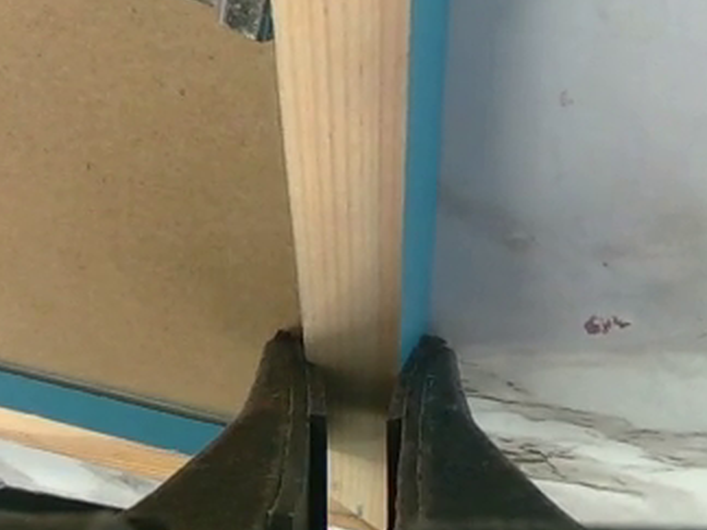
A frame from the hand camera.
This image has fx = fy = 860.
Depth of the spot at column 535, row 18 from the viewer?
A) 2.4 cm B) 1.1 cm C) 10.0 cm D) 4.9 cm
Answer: C)
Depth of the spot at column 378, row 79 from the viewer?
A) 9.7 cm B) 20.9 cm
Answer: A)
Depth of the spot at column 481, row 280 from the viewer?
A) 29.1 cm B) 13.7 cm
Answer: B)
